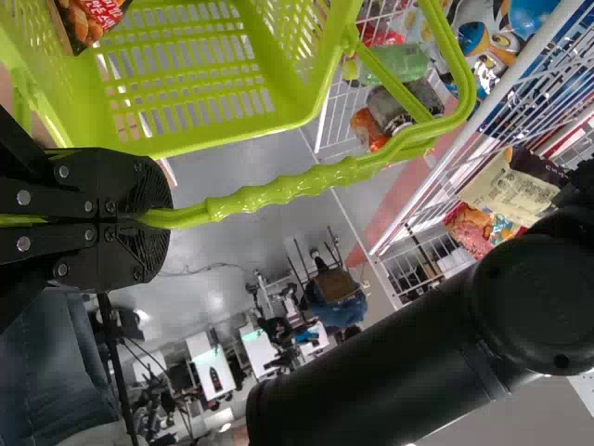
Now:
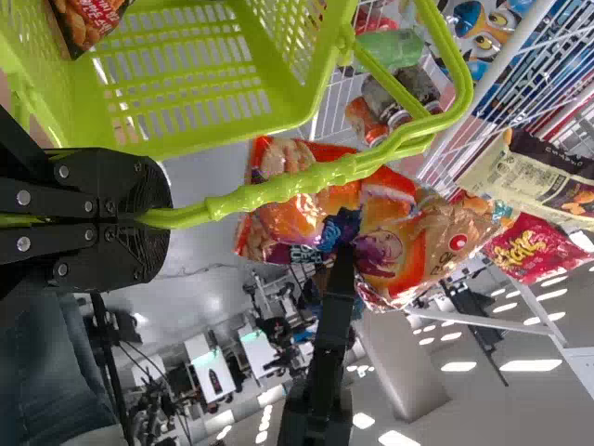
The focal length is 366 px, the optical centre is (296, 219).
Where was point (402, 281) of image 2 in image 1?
moved
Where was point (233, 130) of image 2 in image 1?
moved
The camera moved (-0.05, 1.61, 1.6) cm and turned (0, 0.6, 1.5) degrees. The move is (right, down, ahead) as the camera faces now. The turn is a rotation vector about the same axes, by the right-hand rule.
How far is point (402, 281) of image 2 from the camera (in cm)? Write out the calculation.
Same point in image 1: it moved, so can't triangulate
Estimated depth ≈ 31.2 cm
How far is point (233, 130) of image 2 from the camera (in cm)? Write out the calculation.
Same point in image 1: it moved, so can't triangulate
Estimated depth ≈ 35.7 cm
